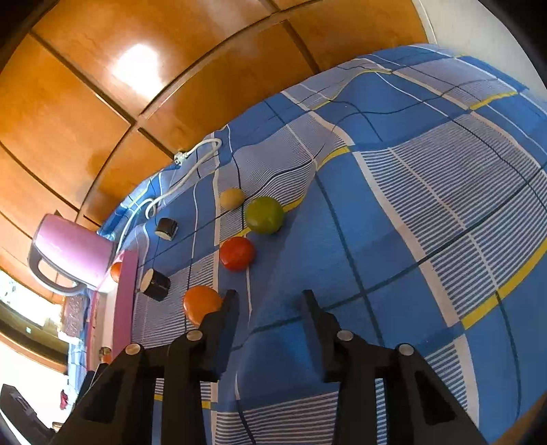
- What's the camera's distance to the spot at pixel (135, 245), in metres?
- 0.354 metres
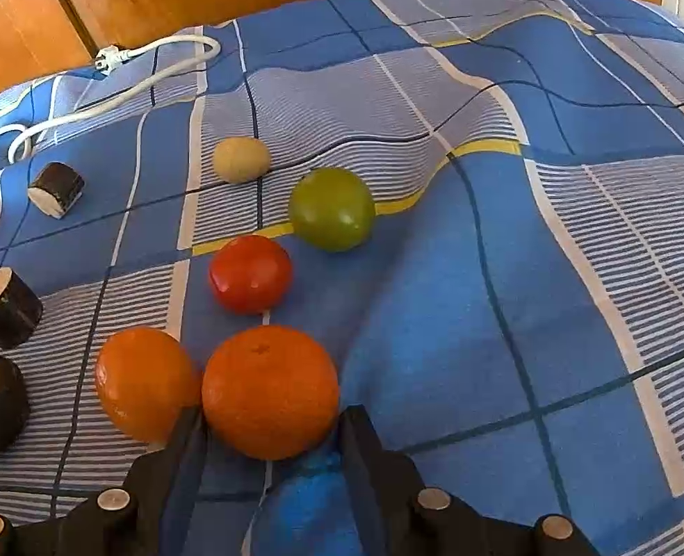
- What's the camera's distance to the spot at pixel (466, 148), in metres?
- 0.173 metres
